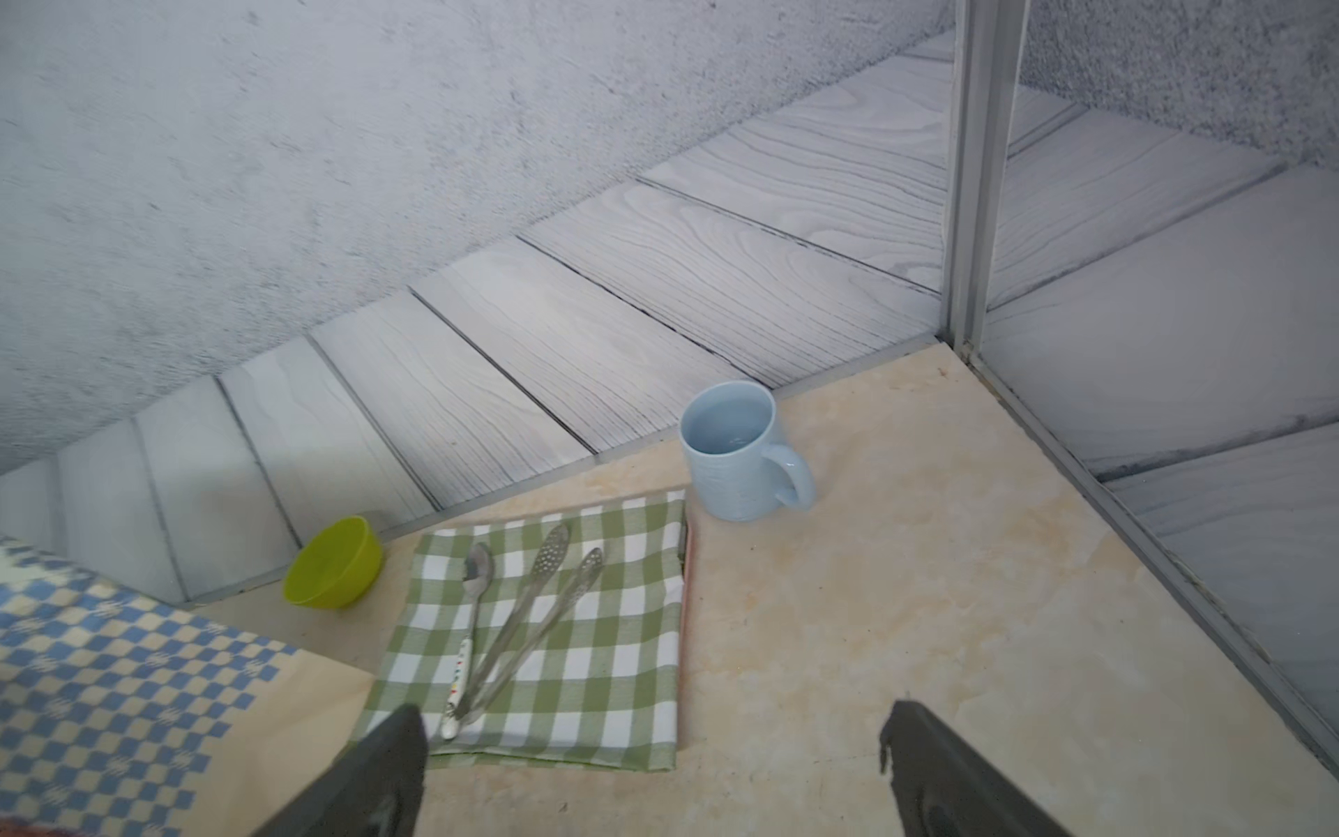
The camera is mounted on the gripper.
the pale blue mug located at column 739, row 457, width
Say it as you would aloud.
Eighty-one millimetres

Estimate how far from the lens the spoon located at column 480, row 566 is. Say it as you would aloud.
Four hundred ninety-two millimetres

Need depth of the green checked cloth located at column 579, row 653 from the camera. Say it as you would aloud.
Three hundred ninety-seven millimetres

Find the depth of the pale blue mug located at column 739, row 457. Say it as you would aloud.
Three hundred seventy-one millimetres

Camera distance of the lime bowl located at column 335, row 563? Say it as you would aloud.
Five hundred sixty-four millimetres

